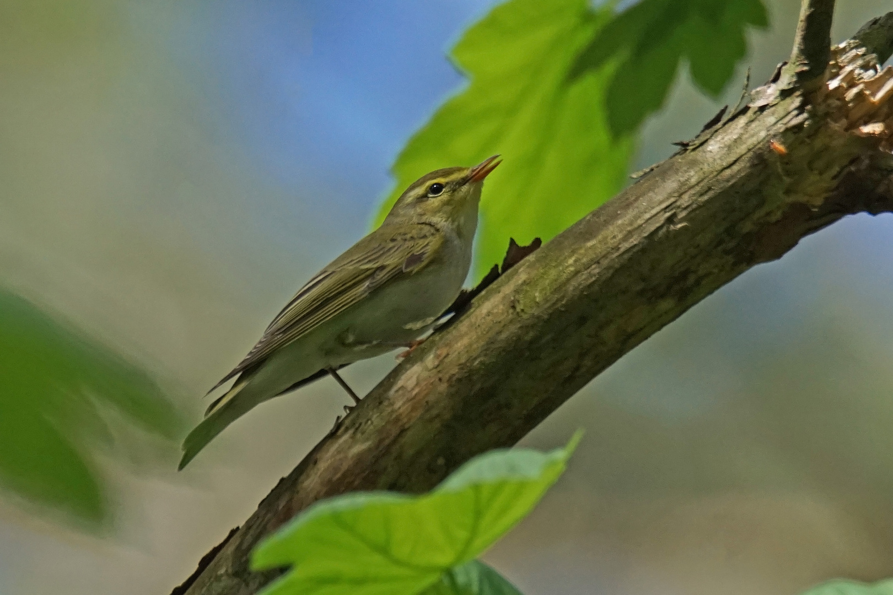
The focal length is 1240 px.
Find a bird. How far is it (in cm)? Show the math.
Pixel: (361, 299)
Edge pixels: (181, 460), (500, 161)
Size in the image = √((500 − 181)² + (460 − 161)²) = 437 px
Actual size ≈ 11.5 cm
Depth = focal length × actual size / size in the image = 1240 × 11.5 / 437 = 32.6 cm
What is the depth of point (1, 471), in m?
0.158
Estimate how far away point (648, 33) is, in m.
0.234
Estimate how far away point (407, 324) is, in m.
0.322
